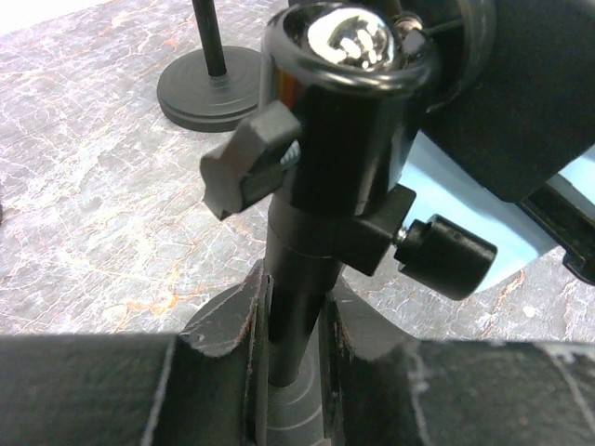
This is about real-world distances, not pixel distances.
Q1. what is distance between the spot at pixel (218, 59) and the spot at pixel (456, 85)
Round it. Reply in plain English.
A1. The distance of the spot at pixel (218, 59) from the spot at pixel (456, 85) is about 11 inches.

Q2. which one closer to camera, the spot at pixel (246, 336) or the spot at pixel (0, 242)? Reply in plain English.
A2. Comparing the spot at pixel (246, 336) and the spot at pixel (0, 242), the smaller distance from the camera belongs to the spot at pixel (246, 336).

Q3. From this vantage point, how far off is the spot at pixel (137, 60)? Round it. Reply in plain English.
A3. The distance from the camera to the spot at pixel (137, 60) comes out to 15 inches.

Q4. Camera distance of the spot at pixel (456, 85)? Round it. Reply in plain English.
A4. The image puts the spot at pixel (456, 85) at a depth of 3 inches.

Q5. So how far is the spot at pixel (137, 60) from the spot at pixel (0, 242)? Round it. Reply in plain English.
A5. The actual distance between the spot at pixel (137, 60) and the spot at pixel (0, 242) is close to 9 inches.

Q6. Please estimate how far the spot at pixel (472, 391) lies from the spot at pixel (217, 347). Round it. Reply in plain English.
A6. The Euclidean distance from the spot at pixel (472, 391) to the spot at pixel (217, 347) measures 2 inches.

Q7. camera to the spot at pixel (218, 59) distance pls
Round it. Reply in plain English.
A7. The distance from the camera to the spot at pixel (218, 59) is 12 inches.

